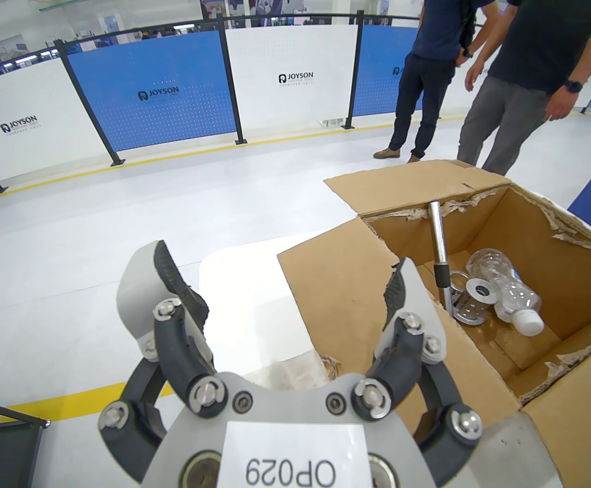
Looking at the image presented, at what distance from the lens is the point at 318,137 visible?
2736 mm

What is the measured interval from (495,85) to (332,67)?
184.3 centimetres

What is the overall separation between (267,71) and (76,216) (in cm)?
232.2

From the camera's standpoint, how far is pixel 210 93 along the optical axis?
91.15 inches

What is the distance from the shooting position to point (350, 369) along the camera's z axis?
157 mm

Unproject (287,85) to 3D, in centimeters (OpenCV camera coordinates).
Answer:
(1.5, -184.9, 245.4)

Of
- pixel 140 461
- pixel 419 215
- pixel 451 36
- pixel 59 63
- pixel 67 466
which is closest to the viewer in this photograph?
pixel 140 461

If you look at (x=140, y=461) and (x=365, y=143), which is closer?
(x=140, y=461)

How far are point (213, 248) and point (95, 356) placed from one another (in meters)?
0.80

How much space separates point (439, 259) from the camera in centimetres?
30.5

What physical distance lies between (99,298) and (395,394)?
1.61 meters

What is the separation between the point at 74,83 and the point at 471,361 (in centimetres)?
327.0

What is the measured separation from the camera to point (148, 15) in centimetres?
197.7

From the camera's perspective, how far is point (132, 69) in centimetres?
200.2

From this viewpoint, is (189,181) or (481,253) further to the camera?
(189,181)

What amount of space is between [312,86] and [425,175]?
9.198ft

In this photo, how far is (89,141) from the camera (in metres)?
2.31

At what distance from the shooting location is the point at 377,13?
241.8 cm

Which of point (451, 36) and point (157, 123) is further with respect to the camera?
point (157, 123)

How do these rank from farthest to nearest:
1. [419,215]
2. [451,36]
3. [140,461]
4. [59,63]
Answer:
[59,63]
[451,36]
[419,215]
[140,461]

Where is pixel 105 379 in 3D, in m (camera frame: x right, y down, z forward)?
(-0.805, 0.582, 0.932)

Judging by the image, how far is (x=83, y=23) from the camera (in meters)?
1.83

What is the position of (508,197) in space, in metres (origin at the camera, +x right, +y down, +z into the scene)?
(0.375, -0.088, 0.353)
